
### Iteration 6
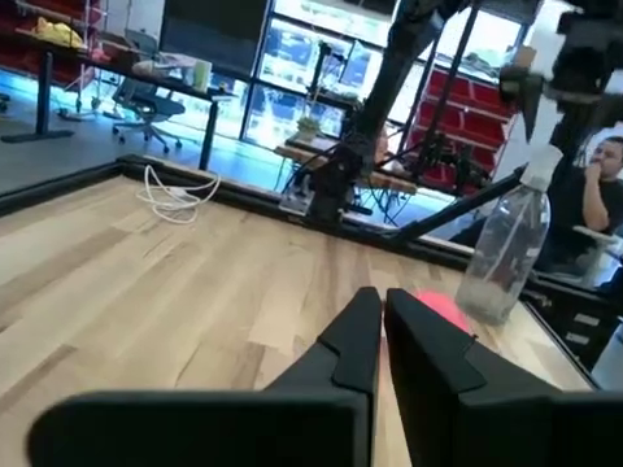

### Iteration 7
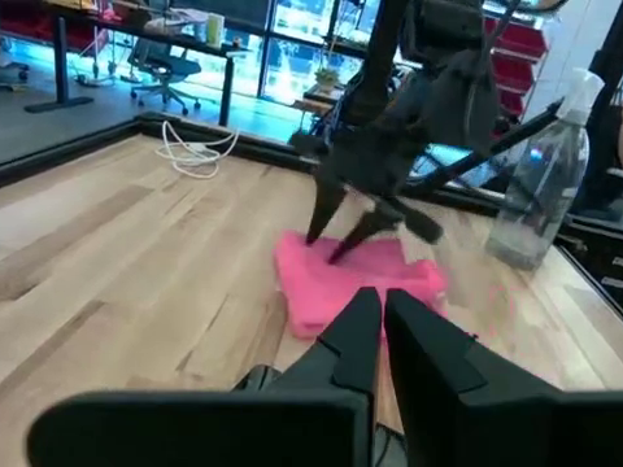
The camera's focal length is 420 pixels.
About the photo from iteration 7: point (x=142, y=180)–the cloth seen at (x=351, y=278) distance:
0.3 metres
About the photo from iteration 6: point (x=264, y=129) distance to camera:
4.0 metres

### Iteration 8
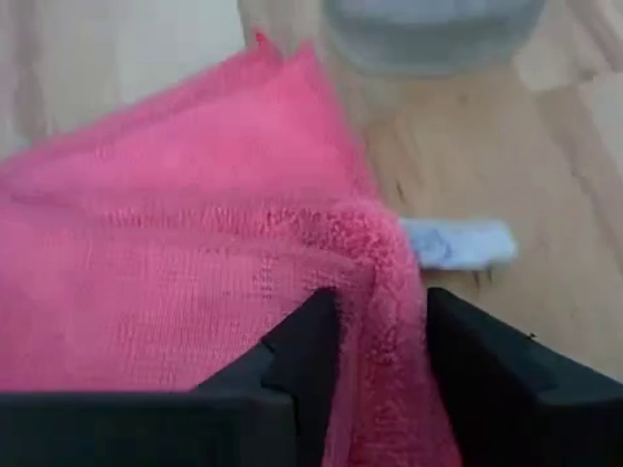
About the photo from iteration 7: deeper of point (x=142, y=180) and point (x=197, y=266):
Point (x=142, y=180)

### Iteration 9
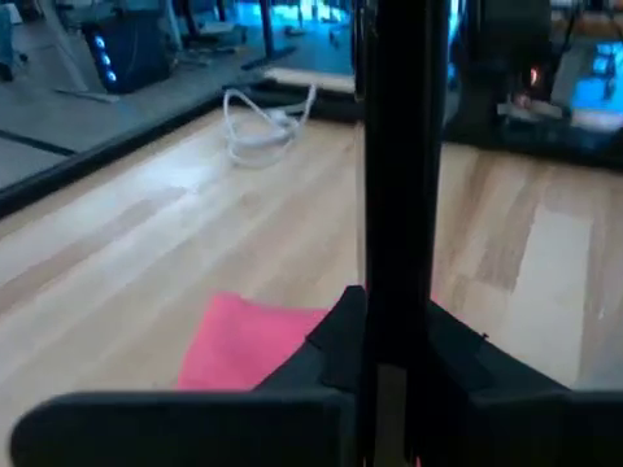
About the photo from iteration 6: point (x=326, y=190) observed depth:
0.8 metres

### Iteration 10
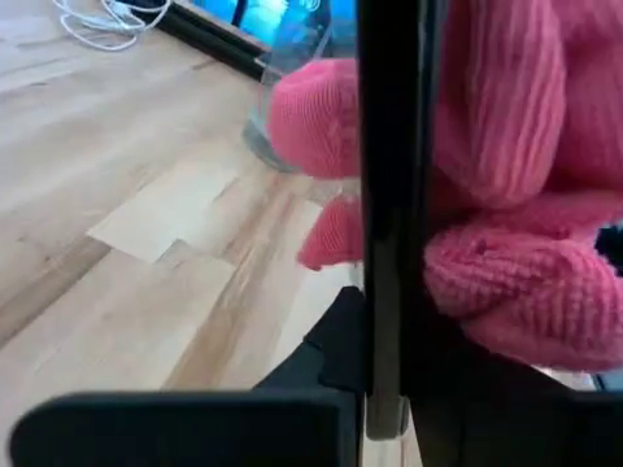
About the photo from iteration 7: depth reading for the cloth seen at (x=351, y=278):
0.4 metres
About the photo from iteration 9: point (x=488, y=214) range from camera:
0.4 metres

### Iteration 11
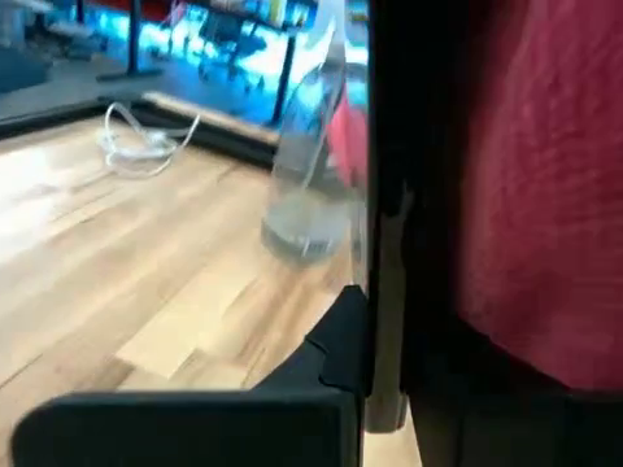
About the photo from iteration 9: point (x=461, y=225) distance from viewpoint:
0.4 metres
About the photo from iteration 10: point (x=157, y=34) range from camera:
0.7 metres
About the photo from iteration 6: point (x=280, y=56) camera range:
3.9 metres
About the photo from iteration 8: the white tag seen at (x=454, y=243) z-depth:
0.1 metres
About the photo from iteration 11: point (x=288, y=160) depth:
0.4 metres
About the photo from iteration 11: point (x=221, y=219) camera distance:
0.5 metres
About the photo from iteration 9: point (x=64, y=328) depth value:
0.3 metres
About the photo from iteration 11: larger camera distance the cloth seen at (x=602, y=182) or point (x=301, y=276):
Point (x=301, y=276)
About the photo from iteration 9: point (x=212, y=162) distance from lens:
0.5 metres
